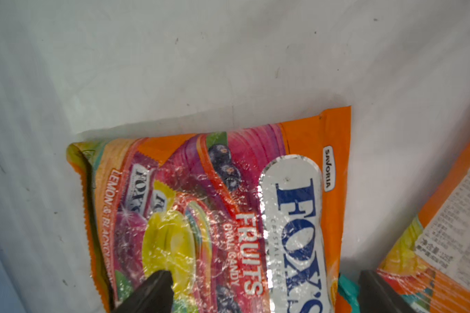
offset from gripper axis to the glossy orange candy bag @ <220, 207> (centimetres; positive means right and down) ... (-2.6, -0.5)
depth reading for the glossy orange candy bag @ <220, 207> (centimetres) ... 12.8
